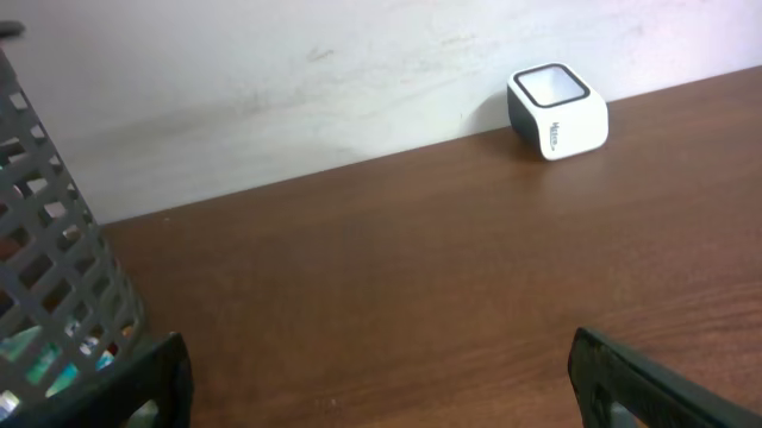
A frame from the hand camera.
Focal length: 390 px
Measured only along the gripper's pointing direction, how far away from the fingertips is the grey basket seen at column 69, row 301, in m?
0.142 m
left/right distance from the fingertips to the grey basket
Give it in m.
left by 0.218 m
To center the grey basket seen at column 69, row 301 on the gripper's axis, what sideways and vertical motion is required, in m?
left by 0.218 m, down by 0.100 m
